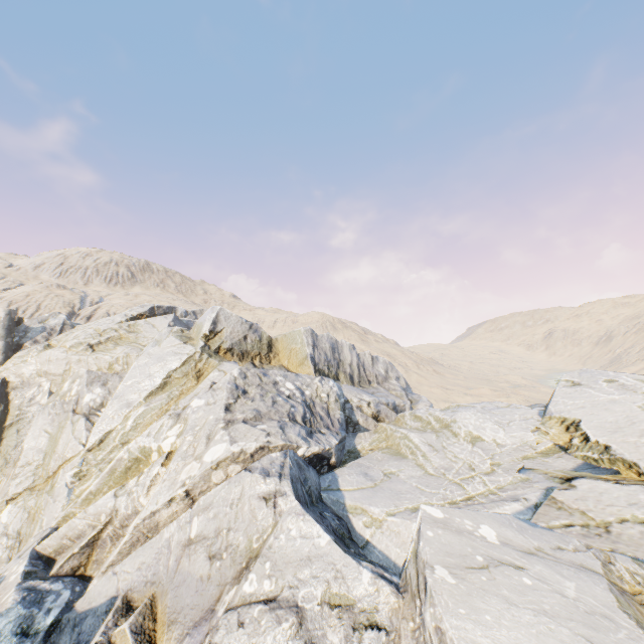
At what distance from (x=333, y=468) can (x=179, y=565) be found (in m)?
6.64

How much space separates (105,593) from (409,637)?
7.36 metres

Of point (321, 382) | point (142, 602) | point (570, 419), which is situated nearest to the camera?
point (142, 602)

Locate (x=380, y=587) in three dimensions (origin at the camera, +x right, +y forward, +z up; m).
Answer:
(0.94, 5.16, -4.25)

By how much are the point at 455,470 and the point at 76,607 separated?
413 inches

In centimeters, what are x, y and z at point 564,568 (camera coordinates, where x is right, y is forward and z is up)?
(345, 459, -350)

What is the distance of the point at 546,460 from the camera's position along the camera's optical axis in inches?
368

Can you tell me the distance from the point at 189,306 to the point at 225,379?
6622 centimetres

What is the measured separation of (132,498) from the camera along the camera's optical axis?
9500 millimetres

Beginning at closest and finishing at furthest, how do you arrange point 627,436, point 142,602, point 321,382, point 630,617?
point 630,617 → point 142,602 → point 627,436 → point 321,382

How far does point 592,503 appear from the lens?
7055 mm

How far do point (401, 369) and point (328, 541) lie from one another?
55.4m

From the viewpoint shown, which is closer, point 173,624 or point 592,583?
point 592,583

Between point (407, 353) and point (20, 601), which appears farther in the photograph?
point (407, 353)

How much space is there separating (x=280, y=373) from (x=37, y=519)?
1414 cm

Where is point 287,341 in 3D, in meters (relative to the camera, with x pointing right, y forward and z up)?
(-2.53, 23.48, -1.43)

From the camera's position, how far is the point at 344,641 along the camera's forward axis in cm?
464

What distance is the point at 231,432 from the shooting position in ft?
32.8

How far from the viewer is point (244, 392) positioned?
12.8 metres

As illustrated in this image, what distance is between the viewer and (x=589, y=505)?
704 centimetres

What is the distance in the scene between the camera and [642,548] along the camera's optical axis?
5.78 meters

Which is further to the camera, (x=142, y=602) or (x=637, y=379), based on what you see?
(x=637, y=379)

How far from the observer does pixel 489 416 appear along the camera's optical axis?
501 inches
